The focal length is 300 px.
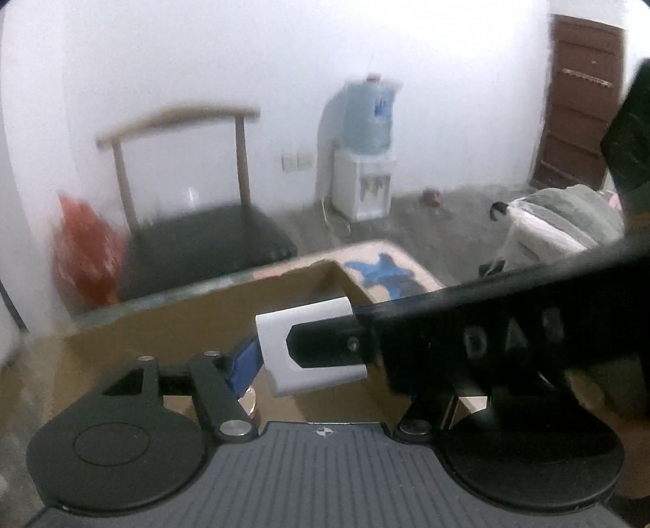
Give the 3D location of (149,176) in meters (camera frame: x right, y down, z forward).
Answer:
(-0.874, -0.480, 1.278)

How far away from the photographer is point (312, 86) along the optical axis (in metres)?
1.316

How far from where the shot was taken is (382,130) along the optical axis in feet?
4.478

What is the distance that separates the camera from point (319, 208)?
1.713 m

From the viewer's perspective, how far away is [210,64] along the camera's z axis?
1.074 meters

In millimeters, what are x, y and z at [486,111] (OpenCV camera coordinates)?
(1135, -1135, 1698)

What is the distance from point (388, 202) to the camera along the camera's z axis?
64.15 inches

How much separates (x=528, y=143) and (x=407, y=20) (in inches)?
61.02

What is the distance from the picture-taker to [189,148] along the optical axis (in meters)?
1.290

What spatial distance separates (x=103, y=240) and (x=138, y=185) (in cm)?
52.1

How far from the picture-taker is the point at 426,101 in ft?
5.039

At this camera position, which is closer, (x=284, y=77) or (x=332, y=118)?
(x=284, y=77)

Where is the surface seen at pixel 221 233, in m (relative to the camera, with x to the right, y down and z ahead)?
(-0.243, -0.092, 0.678)

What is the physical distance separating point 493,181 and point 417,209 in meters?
0.938

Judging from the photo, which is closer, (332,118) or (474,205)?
(332,118)

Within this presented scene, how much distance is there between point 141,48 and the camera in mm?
880

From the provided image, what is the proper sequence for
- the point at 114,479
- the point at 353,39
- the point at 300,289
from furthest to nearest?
the point at 353,39 > the point at 300,289 > the point at 114,479

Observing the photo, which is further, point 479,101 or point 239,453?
point 479,101

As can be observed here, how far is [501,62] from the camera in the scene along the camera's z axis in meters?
1.497

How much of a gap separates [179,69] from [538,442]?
1.542 metres

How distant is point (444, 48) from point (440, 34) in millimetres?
94

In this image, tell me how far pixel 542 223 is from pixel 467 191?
67.73 inches

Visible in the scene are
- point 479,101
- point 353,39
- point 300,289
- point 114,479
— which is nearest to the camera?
point 114,479
